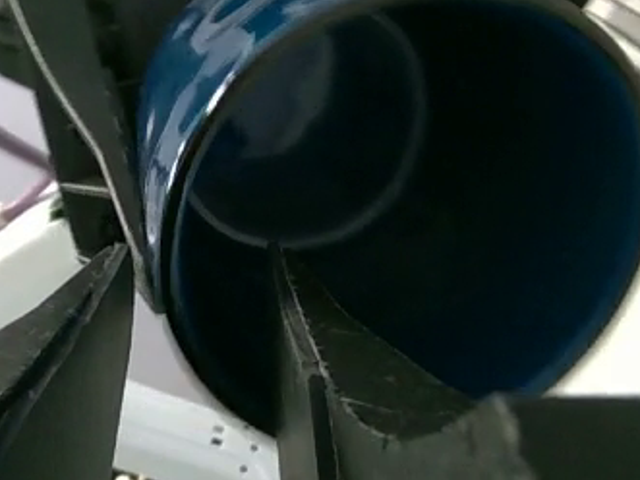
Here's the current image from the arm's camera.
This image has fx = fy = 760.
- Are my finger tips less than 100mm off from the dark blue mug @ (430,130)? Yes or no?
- yes
